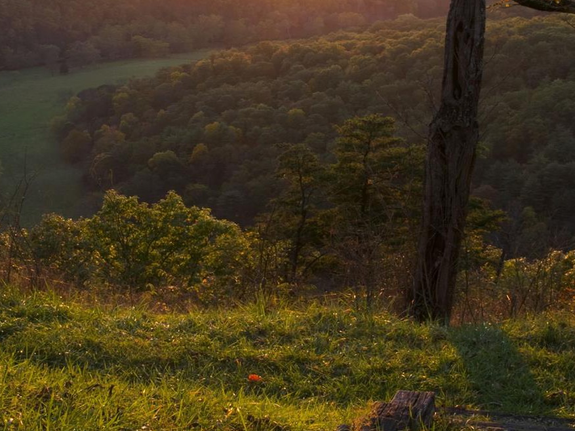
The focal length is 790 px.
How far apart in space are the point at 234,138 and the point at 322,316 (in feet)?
169

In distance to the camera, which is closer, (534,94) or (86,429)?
(86,429)

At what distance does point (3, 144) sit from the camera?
74.5 meters

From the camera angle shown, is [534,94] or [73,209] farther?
[73,209]

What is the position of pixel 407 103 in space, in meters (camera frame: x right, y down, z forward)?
(6.49, -6.11, 43.13)

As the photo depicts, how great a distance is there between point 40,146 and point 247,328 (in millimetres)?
71944

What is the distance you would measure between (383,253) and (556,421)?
6.25 m

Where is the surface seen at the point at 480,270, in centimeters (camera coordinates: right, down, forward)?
(391, 111, 1640)

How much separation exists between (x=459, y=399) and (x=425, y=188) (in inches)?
128

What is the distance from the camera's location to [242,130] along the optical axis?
5811 cm

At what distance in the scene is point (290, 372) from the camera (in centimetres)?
523

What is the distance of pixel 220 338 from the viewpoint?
5683mm

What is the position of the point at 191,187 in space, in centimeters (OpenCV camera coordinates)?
(-634, -185, 5153)

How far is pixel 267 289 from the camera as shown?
27.3 feet

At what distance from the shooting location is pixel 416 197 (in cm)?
2718

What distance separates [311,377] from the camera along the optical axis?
17.1ft

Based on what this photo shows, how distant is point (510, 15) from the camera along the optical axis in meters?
62.9

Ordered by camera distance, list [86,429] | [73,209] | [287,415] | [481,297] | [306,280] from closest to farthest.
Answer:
[86,429]
[287,415]
[481,297]
[306,280]
[73,209]

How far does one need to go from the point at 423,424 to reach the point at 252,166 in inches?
1922

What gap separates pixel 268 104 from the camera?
61899 millimetres

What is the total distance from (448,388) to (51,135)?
75258 millimetres

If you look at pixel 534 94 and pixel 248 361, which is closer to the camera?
pixel 248 361

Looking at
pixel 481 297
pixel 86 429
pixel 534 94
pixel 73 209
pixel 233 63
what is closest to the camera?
pixel 86 429
